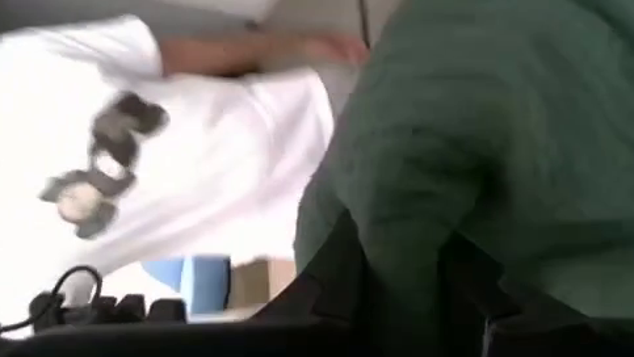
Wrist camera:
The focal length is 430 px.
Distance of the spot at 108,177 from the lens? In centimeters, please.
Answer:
58.2 centimeters
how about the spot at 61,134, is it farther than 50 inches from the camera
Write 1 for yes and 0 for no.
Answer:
0
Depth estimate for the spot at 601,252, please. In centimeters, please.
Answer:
12.7 centimeters
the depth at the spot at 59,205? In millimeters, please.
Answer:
571 millimeters
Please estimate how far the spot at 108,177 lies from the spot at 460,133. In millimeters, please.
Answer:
575 millimeters
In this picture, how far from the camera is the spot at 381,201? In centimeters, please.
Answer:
8.8 centimeters
